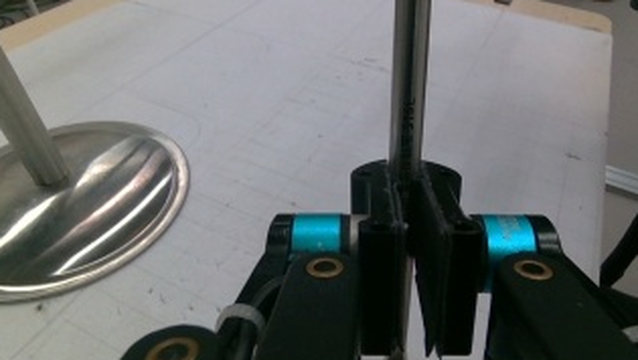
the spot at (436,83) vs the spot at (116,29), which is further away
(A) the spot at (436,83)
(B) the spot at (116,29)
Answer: B
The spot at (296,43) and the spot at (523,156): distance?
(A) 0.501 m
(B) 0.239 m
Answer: B
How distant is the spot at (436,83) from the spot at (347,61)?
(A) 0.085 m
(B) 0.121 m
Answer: A
